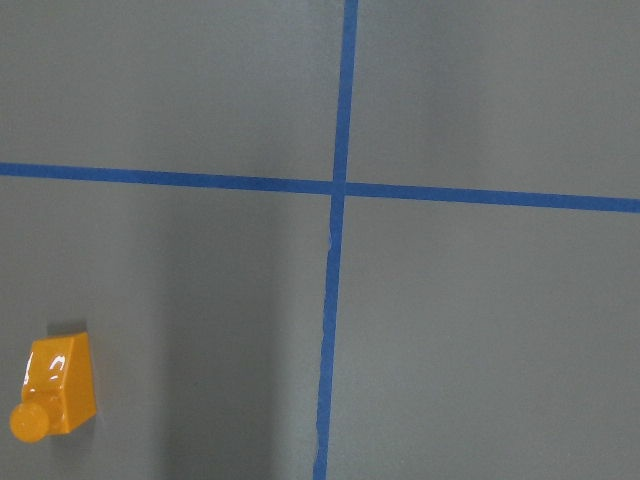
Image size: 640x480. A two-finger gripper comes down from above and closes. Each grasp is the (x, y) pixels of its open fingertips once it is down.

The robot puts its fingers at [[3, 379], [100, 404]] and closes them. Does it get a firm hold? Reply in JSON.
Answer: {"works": true}

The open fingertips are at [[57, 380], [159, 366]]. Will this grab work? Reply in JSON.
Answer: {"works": false, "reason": "finger_hits_object"}

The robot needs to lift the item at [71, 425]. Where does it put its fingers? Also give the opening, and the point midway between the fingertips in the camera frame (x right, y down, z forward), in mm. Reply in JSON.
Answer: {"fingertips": [[1, 386], [103, 392]], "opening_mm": 74, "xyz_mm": [-190, 106, 325]}

